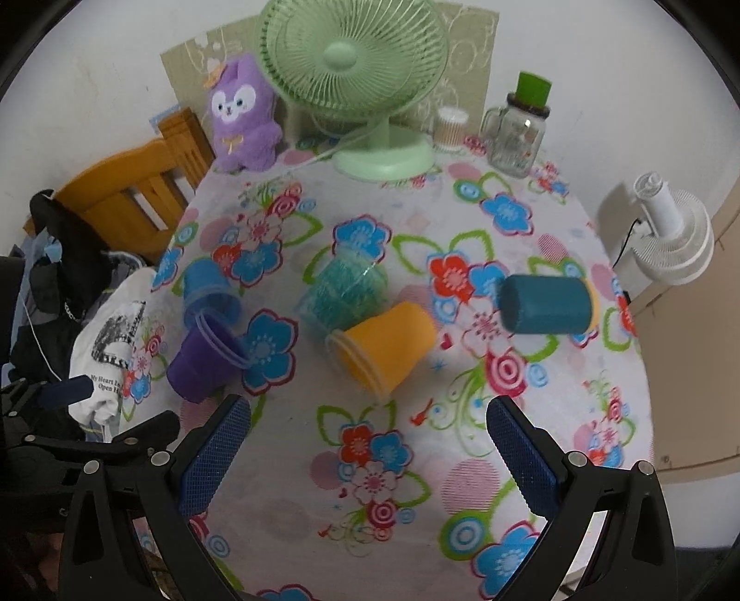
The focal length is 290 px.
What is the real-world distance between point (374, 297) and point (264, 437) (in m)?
0.17

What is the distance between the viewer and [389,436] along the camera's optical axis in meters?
0.25

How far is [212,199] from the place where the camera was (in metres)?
0.41

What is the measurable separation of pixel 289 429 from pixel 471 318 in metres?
0.22

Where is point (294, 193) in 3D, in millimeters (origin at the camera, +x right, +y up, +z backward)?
(-113, 190, -400)

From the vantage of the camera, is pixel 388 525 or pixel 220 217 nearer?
pixel 388 525

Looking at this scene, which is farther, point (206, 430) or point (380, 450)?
point (380, 450)

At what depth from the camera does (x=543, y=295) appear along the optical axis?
24.4cm

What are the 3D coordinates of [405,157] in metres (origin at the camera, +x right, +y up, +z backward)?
(0.059, 0.249, -0.396)

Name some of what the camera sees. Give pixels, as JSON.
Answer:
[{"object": "white fan", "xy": [670, 241]}]

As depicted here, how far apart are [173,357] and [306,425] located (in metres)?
0.19

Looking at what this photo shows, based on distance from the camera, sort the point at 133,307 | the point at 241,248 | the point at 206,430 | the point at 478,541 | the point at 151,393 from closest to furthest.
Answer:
the point at 206,430 < the point at 478,541 < the point at 151,393 < the point at 241,248 < the point at 133,307

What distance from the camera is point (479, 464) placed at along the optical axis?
228mm

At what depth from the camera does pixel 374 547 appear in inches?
7.84

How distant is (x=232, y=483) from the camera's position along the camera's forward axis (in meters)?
0.23

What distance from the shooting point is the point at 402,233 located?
0.35 metres

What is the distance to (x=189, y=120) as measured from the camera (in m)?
0.37

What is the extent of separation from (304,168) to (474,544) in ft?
1.85
